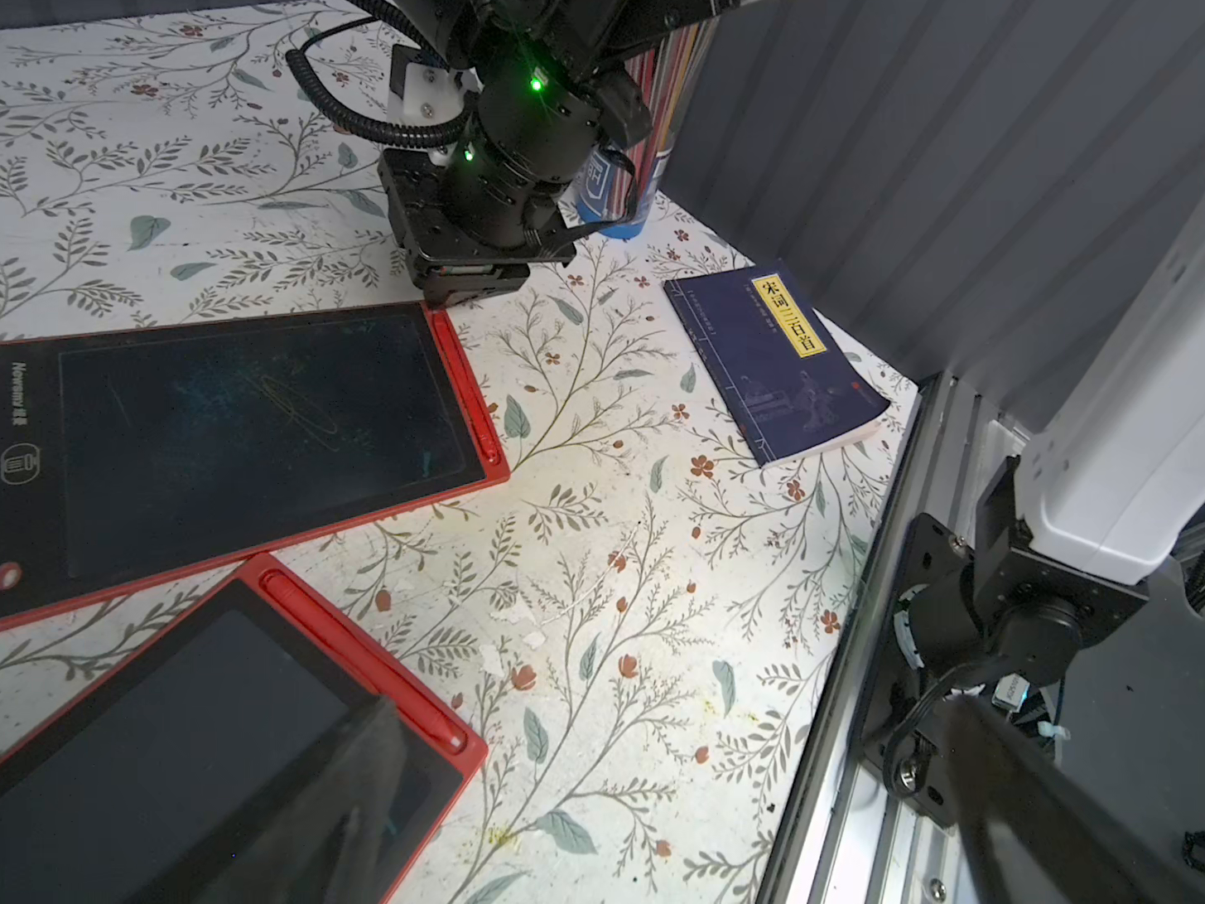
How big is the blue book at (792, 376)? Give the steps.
True span: about 18.6 cm
Opposite edges: (734, 270), (831, 447)
Span in pixels = sqrt((831 - 734)^2 + (447 - 270)^2) = 202 px
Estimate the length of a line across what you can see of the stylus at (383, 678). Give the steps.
True span: about 12.2 cm
Opposite edges: (264, 574), (462, 748)
Span in pixels = sqrt((462 - 264)^2 + (748 - 574)^2) = 264 px
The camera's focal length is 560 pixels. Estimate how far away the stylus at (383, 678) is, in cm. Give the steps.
Depth = focal length * true span / span in pixels = 560 * 12.2 / 264 = 25.9 cm
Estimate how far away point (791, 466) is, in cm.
44.0
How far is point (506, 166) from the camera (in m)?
0.26
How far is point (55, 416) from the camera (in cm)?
27.3
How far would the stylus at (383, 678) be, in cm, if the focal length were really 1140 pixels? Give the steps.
Depth = focal length * true span / span in pixels = 1140 * 12.2 / 264 = 52.7 cm
